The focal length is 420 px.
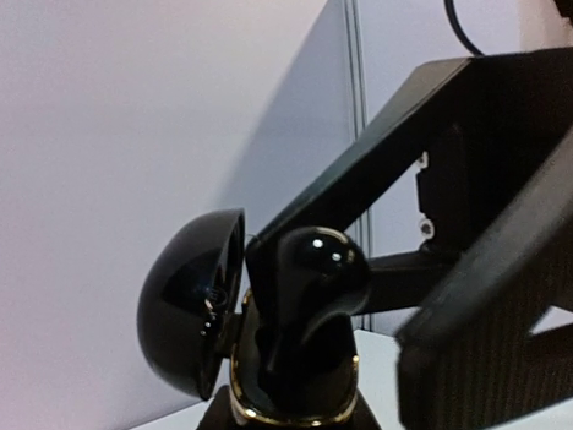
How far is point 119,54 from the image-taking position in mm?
578

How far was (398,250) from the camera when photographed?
98.7 centimetres

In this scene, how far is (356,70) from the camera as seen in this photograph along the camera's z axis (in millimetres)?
989

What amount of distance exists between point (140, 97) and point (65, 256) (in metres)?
0.270

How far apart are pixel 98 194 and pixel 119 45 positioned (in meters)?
0.232

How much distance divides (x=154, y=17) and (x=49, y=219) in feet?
1.200

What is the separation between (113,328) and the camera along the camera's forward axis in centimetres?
59.4

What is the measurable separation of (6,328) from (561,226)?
24.51 inches

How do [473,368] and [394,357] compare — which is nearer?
[473,368]

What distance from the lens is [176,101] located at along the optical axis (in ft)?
2.163

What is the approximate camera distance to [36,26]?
47.7cm

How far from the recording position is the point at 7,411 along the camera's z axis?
467 millimetres

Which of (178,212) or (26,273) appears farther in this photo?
(178,212)

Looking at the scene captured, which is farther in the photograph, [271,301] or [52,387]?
[52,387]

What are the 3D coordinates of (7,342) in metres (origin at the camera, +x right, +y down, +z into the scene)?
(-0.386, 0.184, 0.475)

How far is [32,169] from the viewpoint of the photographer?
1.636ft

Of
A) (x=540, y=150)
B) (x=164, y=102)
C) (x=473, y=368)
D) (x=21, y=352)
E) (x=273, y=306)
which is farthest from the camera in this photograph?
(x=164, y=102)

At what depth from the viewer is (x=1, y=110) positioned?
46.0 cm

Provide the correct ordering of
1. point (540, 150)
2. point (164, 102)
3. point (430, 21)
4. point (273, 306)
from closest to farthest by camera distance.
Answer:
point (273, 306) → point (540, 150) → point (164, 102) → point (430, 21)

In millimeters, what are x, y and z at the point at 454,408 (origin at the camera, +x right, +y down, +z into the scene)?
(19, 22, 41)

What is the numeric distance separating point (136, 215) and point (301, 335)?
0.601 meters

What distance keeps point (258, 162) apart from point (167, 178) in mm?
204

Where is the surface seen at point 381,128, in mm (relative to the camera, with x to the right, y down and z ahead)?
(21, -19, 89)
